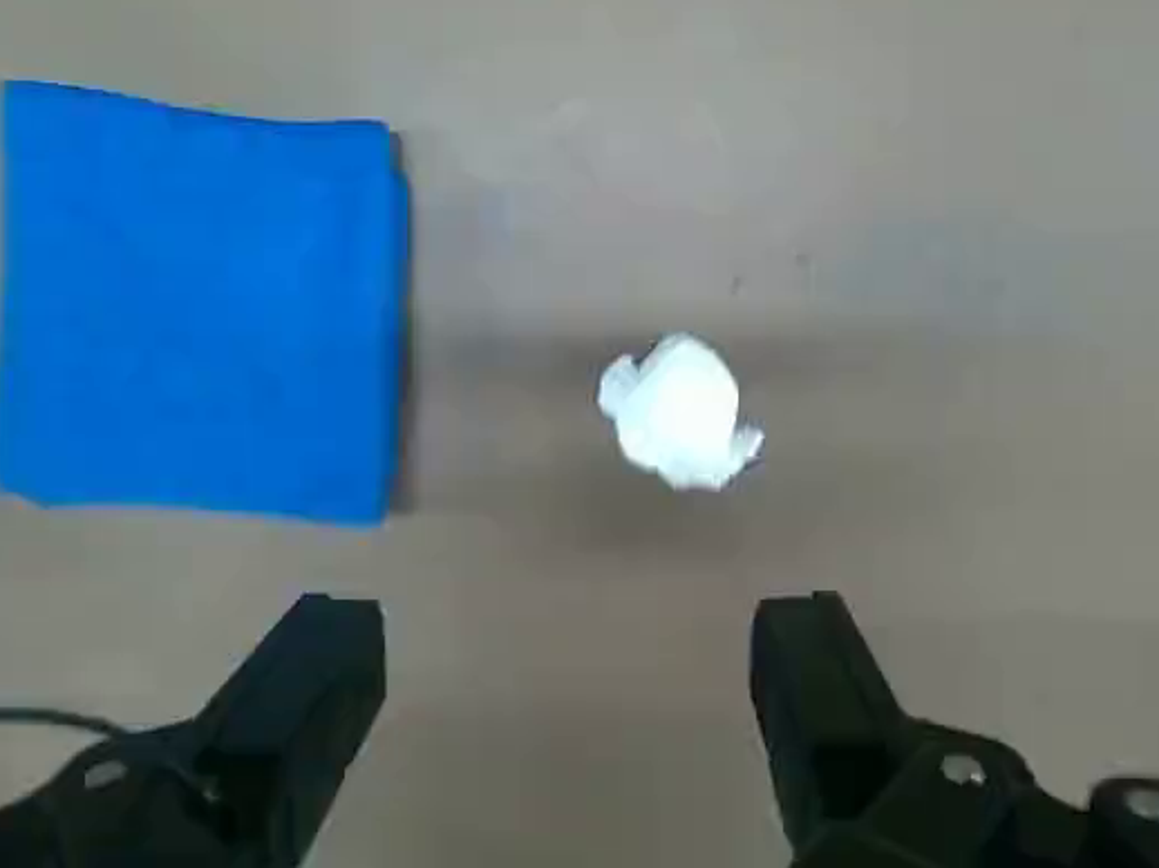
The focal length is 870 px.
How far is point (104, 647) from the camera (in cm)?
43.7
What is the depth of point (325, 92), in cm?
40.4
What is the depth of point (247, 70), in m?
0.403
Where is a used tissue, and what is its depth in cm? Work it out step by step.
Position in the image: (670, 403)
Edge pixels: (649, 357), (715, 489)
Span in pixels = sqrt((715 - 649)^2 + (489 - 357)^2) = 148 px
True span: about 7.3 cm
Distance from the camera = focal length * true span / span in pixels = 870 * 7.3 / 148 = 42.9 cm
